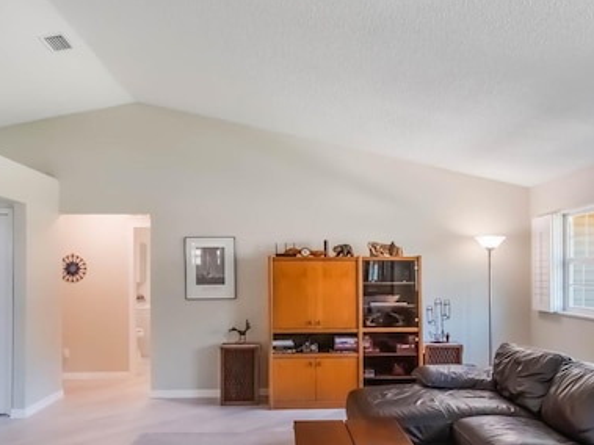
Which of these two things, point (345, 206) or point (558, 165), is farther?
point (345, 206)

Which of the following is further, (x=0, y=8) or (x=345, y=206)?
(x=345, y=206)

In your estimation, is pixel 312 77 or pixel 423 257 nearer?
pixel 312 77

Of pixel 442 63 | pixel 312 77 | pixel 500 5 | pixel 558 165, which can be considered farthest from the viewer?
pixel 558 165

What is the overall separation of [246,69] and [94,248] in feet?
12.3

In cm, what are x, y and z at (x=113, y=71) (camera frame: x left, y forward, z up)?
(168, 480, 138)

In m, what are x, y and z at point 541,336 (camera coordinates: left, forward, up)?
(-2.67, 5.26, -1.24)

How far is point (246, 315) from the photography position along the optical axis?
5.56 m

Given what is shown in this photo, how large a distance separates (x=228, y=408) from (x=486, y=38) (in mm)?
4098

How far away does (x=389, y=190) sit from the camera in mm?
5654

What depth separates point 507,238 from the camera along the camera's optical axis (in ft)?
18.5

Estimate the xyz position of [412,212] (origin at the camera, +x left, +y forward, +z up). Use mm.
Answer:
(-1326, 5650, 107)

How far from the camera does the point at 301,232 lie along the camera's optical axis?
18.4ft

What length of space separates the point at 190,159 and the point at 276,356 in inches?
93.8

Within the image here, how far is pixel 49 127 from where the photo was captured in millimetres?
5713

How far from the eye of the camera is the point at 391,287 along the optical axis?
5.32 m

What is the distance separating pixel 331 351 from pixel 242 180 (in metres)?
2.13

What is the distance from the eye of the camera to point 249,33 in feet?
11.2

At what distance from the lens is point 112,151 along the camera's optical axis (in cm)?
573

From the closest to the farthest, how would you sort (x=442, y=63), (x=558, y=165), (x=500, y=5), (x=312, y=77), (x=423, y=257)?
1. (x=500, y=5)
2. (x=442, y=63)
3. (x=312, y=77)
4. (x=558, y=165)
5. (x=423, y=257)

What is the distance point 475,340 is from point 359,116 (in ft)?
9.54

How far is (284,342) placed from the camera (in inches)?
201

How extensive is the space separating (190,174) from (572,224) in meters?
4.06
